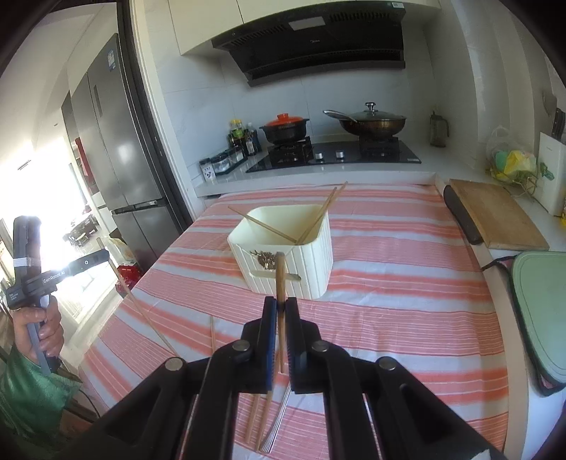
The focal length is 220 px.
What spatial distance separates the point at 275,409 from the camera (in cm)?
23.5

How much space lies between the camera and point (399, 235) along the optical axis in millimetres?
451

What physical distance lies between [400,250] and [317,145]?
2.874 feet

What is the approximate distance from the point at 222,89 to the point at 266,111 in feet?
1.063

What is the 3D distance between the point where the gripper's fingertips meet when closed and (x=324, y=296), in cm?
26.8

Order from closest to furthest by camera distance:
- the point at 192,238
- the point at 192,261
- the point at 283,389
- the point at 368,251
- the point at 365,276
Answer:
the point at 283,389
the point at 365,276
the point at 368,251
the point at 192,261
the point at 192,238

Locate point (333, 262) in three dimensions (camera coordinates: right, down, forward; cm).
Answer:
(11.2, 3.7, 44.2)

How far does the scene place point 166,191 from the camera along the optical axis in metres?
0.935

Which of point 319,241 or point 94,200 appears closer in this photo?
point 319,241

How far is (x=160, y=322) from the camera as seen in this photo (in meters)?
0.403

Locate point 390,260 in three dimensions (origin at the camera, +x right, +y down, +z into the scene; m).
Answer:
(0.224, 0.032, 0.399)

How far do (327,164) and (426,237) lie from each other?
50.5 centimetres

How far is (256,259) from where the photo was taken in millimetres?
359

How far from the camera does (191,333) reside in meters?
0.369

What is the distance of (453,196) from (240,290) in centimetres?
59.7

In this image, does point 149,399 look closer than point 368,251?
Yes

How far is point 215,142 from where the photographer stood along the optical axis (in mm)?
1080

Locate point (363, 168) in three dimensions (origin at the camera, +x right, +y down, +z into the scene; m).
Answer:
(0.299, -0.272, 0.701)

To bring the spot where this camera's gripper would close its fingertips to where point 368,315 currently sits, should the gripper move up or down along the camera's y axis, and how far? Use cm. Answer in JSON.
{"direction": "down", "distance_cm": 8.0}

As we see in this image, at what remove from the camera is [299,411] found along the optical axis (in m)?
0.226

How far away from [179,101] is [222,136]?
378mm

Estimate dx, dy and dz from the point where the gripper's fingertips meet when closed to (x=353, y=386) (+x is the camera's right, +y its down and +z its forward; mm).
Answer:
(23, 10, -71)

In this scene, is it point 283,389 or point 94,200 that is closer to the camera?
point 283,389

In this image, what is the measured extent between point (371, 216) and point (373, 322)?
12.75 inches

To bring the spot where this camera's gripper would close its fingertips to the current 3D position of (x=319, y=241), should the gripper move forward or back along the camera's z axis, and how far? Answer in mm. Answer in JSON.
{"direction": "forward", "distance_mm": 197}

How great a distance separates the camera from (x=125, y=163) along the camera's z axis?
0.939 metres

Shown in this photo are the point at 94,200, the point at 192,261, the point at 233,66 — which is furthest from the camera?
the point at 94,200
